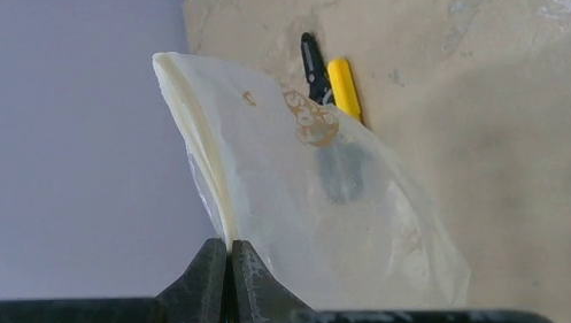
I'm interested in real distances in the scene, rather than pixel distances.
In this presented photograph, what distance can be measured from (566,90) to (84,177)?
2.163 feet

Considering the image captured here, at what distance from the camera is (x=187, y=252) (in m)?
0.800

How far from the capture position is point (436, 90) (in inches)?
14.81

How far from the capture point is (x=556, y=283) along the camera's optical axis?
1.025ft

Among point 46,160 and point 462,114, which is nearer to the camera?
point 462,114

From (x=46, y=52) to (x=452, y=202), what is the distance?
67.1 cm

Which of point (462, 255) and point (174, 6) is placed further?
point (174, 6)

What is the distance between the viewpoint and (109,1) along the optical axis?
0.833 meters

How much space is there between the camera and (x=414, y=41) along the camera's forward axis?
38.9 centimetres

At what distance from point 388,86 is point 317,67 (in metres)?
0.099

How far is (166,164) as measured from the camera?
816mm

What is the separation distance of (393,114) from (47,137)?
1.825 feet

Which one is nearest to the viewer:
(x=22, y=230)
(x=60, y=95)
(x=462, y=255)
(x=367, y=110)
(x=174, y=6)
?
(x=462, y=255)

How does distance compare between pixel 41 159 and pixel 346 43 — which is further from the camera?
pixel 41 159

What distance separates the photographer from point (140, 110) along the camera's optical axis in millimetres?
817

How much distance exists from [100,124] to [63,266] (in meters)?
0.225

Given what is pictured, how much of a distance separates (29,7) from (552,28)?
0.762m

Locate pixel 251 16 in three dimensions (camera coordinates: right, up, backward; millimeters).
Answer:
(-46, 187, -633)

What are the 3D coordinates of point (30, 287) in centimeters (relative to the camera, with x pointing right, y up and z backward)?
(-36.1, -17.9, -68.3)

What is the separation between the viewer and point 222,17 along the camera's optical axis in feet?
2.352

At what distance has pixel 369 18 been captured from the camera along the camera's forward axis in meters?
0.433

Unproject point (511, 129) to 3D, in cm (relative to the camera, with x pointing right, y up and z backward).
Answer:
(14.1, 2.1, -32.6)

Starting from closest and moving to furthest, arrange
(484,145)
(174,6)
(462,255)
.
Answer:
(484,145) → (462,255) → (174,6)
